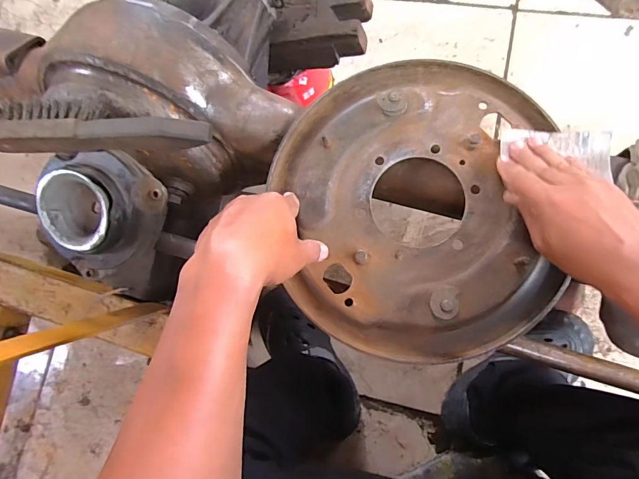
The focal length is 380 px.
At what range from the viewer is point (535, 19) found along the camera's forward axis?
72.2 cm

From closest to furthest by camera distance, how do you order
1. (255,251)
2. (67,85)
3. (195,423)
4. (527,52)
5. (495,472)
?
(195,423) < (255,251) < (67,85) < (495,472) < (527,52)

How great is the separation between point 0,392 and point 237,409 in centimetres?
63.8

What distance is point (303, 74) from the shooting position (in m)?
0.674

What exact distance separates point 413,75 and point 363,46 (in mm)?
201

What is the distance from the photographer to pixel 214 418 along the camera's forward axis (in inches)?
9.24

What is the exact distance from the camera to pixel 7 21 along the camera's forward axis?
89.7 cm

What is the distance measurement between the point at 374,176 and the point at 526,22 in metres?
0.606

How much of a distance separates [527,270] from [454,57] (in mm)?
560

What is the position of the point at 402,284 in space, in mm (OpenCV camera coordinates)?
(80, 42, 360)

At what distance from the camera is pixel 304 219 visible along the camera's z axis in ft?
1.283

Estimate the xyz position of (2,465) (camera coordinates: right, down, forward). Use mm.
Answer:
(-579, 415, 745)

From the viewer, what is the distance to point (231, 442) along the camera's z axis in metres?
0.245

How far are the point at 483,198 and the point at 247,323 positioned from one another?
0.826ft

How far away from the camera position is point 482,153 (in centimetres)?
36.9

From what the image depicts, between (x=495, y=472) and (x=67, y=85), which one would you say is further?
(x=495, y=472)

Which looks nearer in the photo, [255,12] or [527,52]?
[255,12]

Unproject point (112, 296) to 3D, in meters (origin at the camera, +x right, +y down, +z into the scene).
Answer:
(-0.326, 0.091, 0.632)

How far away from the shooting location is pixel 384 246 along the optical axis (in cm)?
36.7

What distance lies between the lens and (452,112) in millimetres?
381

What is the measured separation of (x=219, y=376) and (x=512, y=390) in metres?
0.429

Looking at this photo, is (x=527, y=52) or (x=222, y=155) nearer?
(x=222, y=155)

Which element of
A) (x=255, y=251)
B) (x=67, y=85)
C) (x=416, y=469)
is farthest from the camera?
(x=416, y=469)
